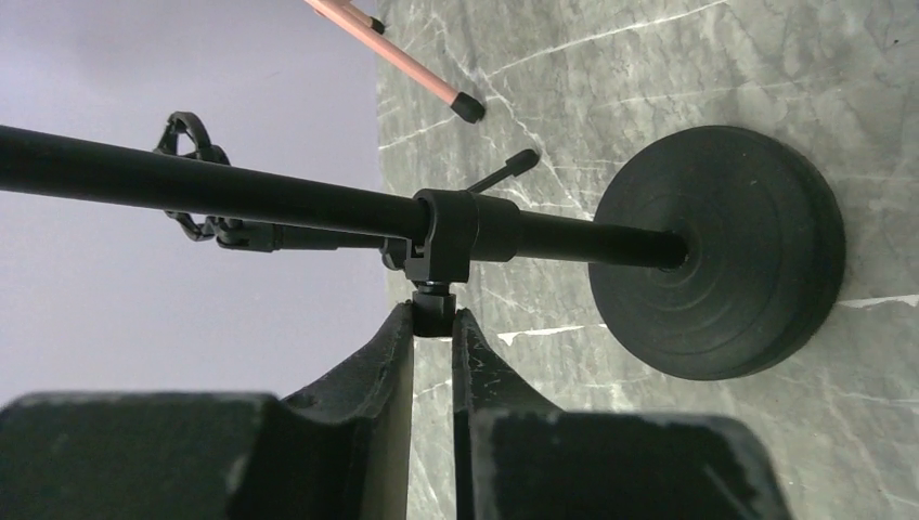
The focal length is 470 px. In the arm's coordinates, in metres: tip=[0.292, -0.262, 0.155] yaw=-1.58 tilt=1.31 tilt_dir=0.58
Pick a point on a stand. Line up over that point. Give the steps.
Stand: at (722, 306)
Spot straight below the gripper: (695, 310)
Error right in the picture ≈ 0.012 m
Error up in the picture ≈ 0.003 m
Picture right, in the arm's axes = (cos(yaw), sin(yaw)) = (cos(-1.58), sin(-1.58)) = (-0.009, -1.000)
Picture up, in the arm's axes = (-sin(yaw), cos(yaw)) = (1.000, -0.009)
Move = error right × picture right + error up × picture up = 0.012 × (-0.009, -1.000) + 0.003 × (1.000, -0.009) = (0.003, -0.012) m
Target = tip + move = (0.292, -0.262) + (0.003, -0.012) = (0.295, -0.274) m
Distance to move = √(0.003² + (-0.012)²) = 0.012 m
Already lined up (within 0.02 m)? 0.012 < 0.02, so yes
